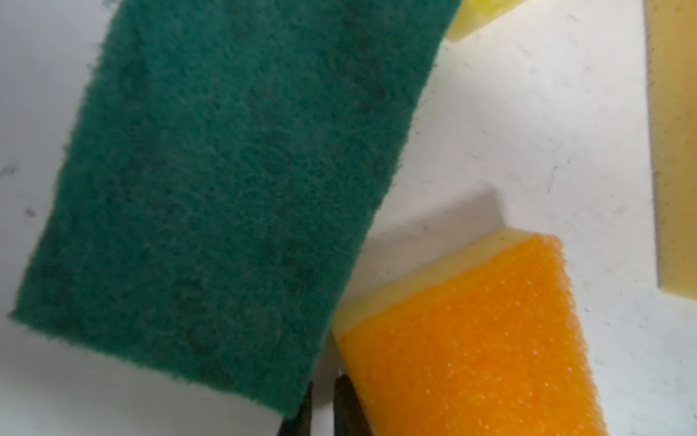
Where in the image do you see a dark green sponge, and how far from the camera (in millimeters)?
(222, 169), 65 millimeters

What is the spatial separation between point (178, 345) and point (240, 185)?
0.126 feet

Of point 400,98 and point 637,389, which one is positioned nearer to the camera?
point 400,98

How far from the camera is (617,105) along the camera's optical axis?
113 millimetres

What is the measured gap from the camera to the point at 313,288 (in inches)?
2.90

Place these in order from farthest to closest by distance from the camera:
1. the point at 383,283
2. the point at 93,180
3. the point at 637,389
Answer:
1. the point at 637,389
2. the point at 383,283
3. the point at 93,180

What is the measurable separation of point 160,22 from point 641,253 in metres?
0.170

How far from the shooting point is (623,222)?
0.119m

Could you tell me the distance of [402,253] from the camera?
10.0 centimetres

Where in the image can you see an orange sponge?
(472, 364)

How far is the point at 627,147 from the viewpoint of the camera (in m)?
0.116

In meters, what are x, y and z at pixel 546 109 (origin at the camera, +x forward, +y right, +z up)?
(0.106, 0.066, 0.034)

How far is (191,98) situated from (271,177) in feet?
0.076

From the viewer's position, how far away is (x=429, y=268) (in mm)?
100

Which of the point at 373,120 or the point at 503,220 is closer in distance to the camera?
the point at 373,120

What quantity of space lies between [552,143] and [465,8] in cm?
5.4

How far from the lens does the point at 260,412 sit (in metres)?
0.093

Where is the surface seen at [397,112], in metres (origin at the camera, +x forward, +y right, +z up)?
(0.077, 0.012, 0.025)

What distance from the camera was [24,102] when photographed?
2.70 inches
